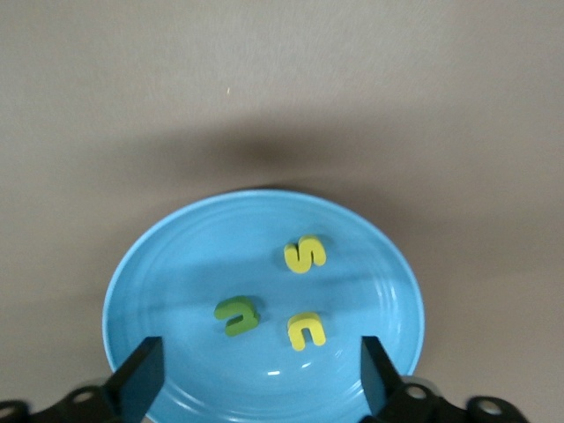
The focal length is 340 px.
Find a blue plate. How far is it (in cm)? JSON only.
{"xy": [216, 251], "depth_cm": 21.1}
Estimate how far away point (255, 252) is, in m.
0.212
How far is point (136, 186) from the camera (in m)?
0.202
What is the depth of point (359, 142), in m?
0.198
